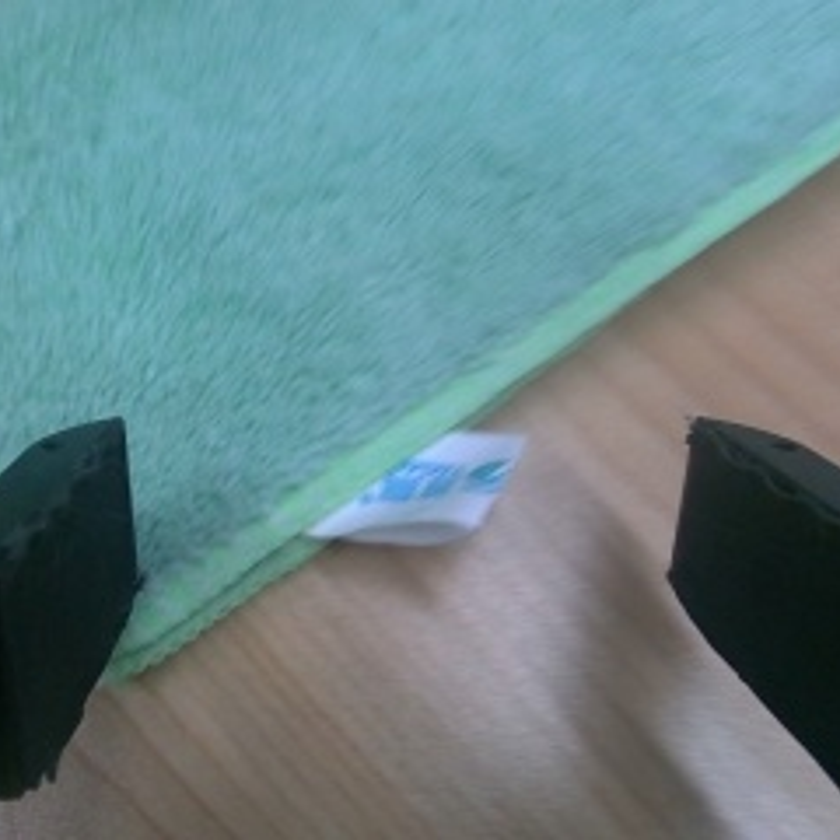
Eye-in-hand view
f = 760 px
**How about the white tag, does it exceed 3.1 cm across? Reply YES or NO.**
NO

